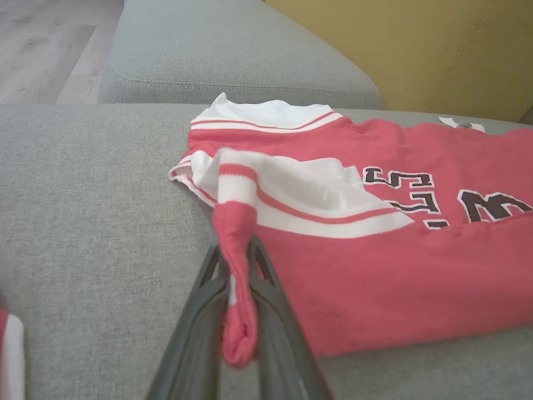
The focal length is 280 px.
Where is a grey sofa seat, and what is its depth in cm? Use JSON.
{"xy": [232, 49], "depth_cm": 52.6}
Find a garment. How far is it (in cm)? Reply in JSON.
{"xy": [385, 245], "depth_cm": 15.9}
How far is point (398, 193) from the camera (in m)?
0.217
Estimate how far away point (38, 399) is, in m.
0.108
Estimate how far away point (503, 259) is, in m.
0.167
